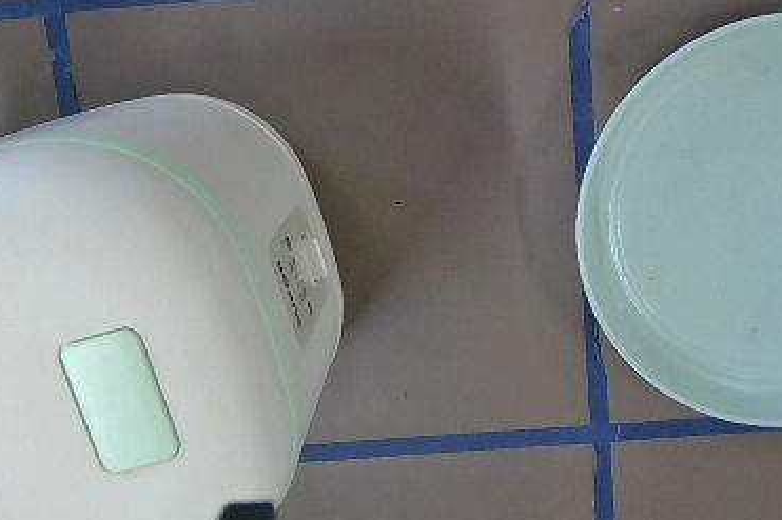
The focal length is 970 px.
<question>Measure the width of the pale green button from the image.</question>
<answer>2.6 centimetres</answer>
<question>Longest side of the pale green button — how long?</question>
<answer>4.4 centimetres</answer>
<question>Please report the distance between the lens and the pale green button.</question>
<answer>29.6 centimetres</answer>
